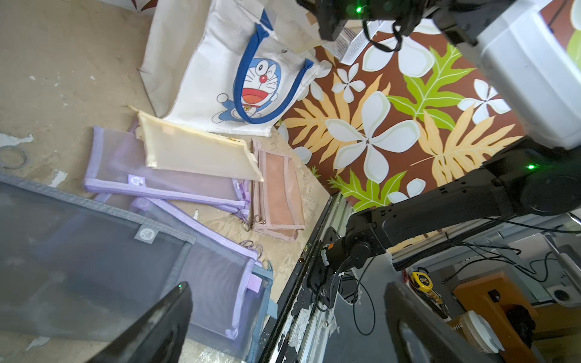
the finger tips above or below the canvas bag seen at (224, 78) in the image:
Below.
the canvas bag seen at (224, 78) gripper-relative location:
Left by 11.8 cm, up by 7.3 cm, forward by 35.1 cm.
